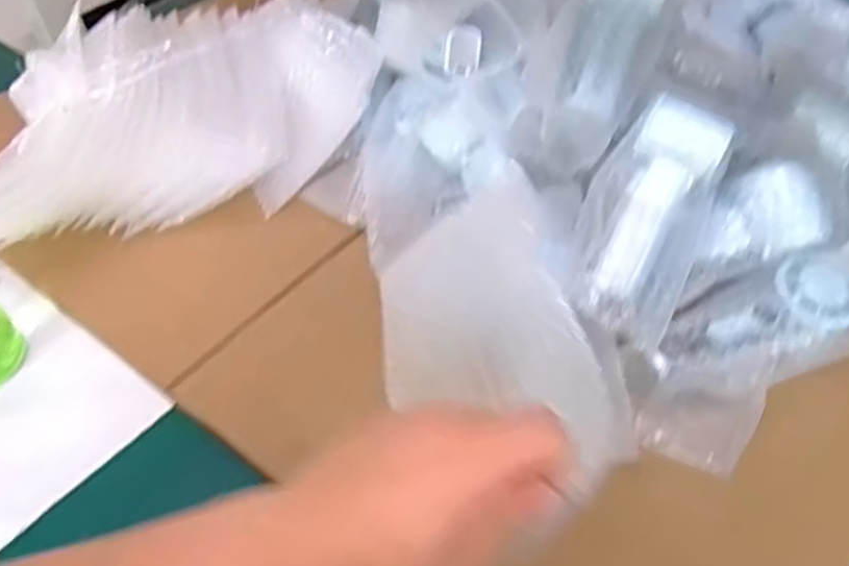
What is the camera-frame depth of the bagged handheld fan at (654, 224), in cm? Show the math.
Opposite edges: (685, 101), (605, 328)
Actual span parallel to the image plane ≈ 16.2 cm
Span in pixels = √((685 − 605)² + (328 − 101)²) = 241 px
Focal length ≈ 750 px
Distance = focal length × actual span / span in pixels = 750 × 16.2 / 241 = 50.4 cm
